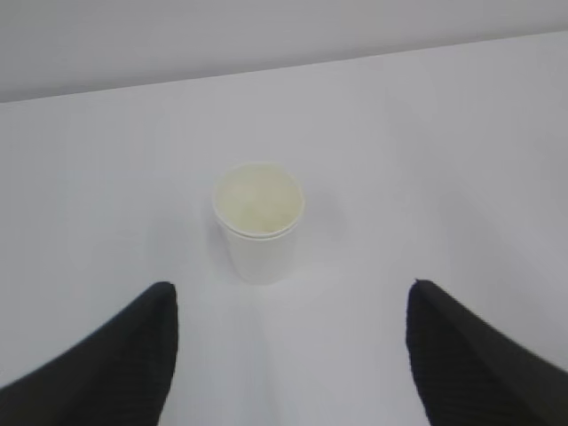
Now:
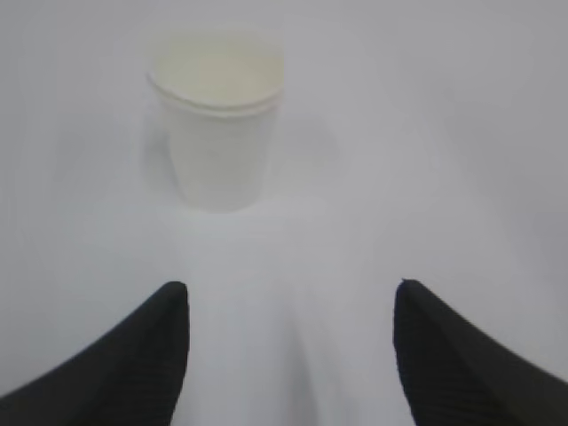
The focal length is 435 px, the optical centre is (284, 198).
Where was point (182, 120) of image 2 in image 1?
[239, 243]
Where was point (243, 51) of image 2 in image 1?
[273, 180]
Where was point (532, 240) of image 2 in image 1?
[484, 291]
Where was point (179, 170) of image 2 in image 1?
[236, 262]
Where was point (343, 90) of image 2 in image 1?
[347, 167]
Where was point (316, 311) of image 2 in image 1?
[332, 355]
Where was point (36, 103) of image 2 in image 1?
[129, 205]
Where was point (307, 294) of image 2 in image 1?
[326, 343]
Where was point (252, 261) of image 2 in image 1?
[289, 321]
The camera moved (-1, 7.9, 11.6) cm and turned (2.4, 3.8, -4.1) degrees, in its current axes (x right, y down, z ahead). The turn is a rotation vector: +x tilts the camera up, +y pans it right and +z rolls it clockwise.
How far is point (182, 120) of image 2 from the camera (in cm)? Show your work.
Same point in image 1: (239, 243)
Lens distortion: small
Without the rotation = (239, 243) rotated by (-2.4, -3.8, 4.1) degrees = (205, 258)
Disparity in y = 258 - 120 = 138 px
Pixels from centre = 258 - 198 = 60 px
Depth = (focal length * move down - pixels from centre * move ahead) / disparity = (435 * 7.9 - 60 * 11.6) / 138 = (3436.5 - 696) / 138 = 2740.5 / 138 = 19.9 cm
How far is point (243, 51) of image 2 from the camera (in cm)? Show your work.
Same point in image 1: (273, 180)
Lens distortion: small
Without the rotation = (273, 180) rotated by (-2.4, -3.8, 4.1) degrees = (245, 196)
Disparity in y = 196 - 51 = 145 px
Pixels from centre = 196 - 198 = -2 px
Depth = (focal length * move down - pixels from centre * move ahead) / disparity = (435 * 7.9 - (-2) * 11.6) / 145 = (3436.5 - (-23.2)) / 145 = 3459.7 / 145 = 23.9 cm
